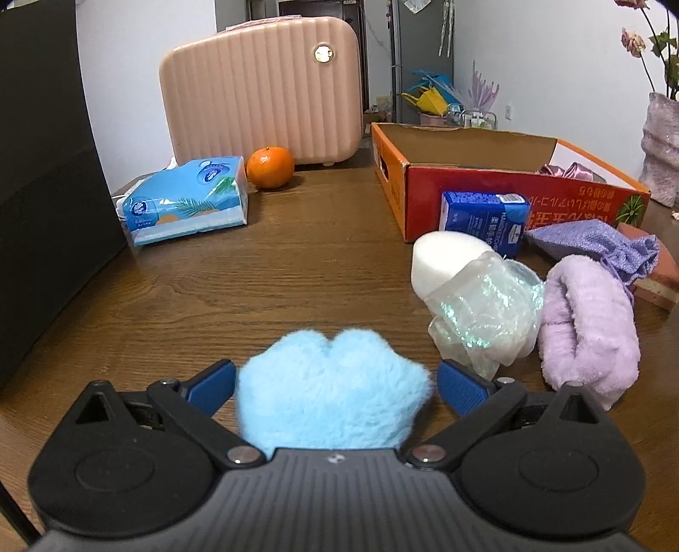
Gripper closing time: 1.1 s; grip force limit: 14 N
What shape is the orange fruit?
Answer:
Round, like a ball
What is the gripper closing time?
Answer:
The gripper closing time is 1.1 s.
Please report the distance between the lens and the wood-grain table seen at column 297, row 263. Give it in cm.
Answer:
26.1
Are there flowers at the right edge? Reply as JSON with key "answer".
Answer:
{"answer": "yes"}
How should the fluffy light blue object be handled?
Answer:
Squeeze it gently from both sides so it holds without being crushed.
